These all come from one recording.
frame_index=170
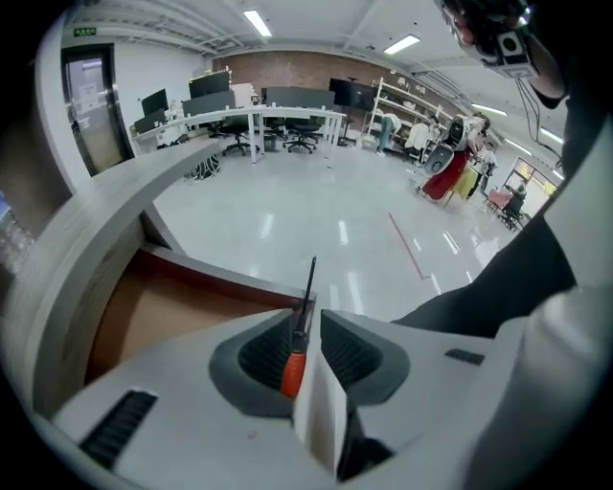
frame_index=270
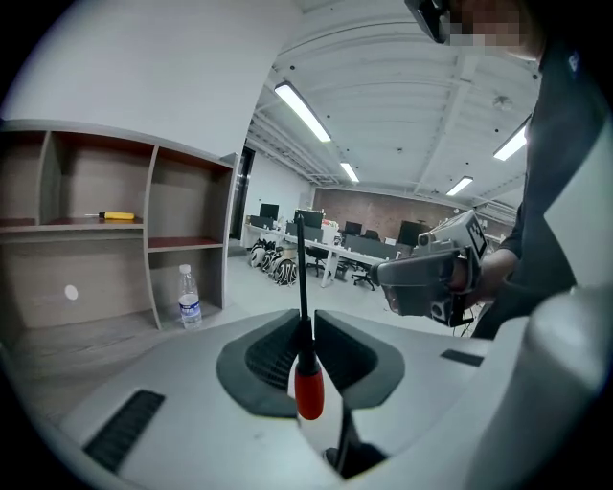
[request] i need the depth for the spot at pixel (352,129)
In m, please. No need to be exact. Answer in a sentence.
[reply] The distance from the camera to the spot at pixel (352,129) is 2.0 meters.
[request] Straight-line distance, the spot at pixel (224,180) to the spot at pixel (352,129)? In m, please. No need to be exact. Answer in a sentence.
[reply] The direct distance between the spot at pixel (224,180) and the spot at pixel (352,129) works out to 2.5 meters.
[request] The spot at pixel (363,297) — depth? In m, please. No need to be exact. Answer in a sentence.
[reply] The z-distance from the camera to the spot at pixel (363,297) is 2.3 meters.
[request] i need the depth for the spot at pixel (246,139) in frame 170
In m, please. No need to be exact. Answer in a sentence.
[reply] The camera is separated from the spot at pixel (246,139) in frame 170 by 2.2 meters.
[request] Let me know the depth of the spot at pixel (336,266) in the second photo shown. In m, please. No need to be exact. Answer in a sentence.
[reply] The estimated depth of the spot at pixel (336,266) in the second photo shown from the camera is 2.9 meters.
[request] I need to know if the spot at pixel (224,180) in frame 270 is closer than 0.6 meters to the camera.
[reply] yes
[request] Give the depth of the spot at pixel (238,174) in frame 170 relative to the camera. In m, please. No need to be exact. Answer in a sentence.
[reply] The spot at pixel (238,174) in frame 170 has a depth from the camera of 1.6 meters.
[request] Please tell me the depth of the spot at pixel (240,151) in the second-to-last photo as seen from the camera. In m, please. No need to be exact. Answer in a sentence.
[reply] The range from the camera to the spot at pixel (240,151) in the second-to-last photo is 2.2 meters.
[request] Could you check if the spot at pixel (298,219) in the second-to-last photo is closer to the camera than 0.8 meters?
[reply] no
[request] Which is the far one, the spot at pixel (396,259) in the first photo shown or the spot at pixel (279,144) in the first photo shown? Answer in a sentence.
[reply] Comparing the spot at pixel (396,259) in the first photo shown with the spot at pixel (279,144) in the first photo shown, the object at greater depth is the spot at pixel (279,144) in the first photo shown.
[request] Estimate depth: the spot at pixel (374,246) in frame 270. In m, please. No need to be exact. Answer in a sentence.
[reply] Measured from the camera, the spot at pixel (374,246) in frame 270 is 2.0 meters away.
